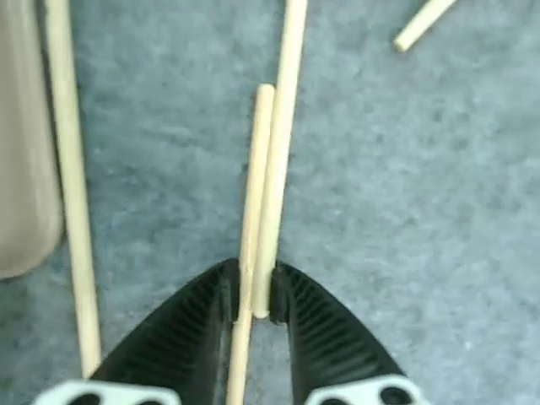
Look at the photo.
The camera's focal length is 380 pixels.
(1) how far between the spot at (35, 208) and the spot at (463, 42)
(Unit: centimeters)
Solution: 15.2 centimeters.
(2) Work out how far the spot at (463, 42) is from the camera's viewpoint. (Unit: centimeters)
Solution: 12.1 centimeters.
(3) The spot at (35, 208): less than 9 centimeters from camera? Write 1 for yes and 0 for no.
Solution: 0
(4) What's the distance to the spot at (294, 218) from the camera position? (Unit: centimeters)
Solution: 13.3 centimeters.
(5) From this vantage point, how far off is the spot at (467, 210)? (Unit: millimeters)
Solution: 132 millimeters.
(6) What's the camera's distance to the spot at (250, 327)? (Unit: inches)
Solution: 5.5 inches.
